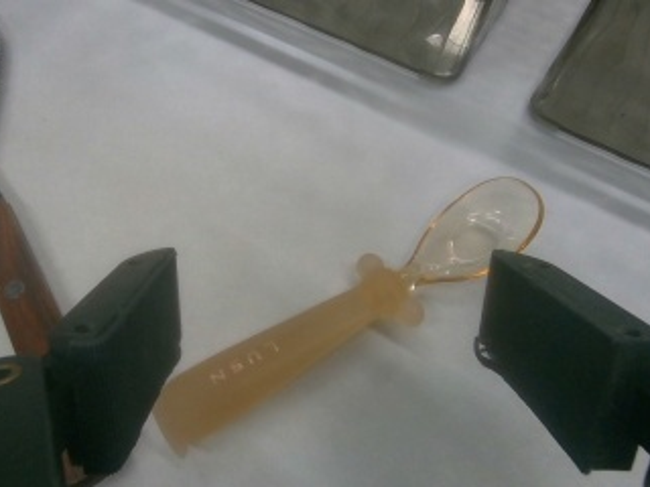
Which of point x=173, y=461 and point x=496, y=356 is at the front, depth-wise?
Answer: point x=496, y=356
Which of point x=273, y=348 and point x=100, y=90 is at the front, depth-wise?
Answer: point x=273, y=348
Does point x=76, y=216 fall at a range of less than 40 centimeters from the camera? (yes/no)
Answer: yes
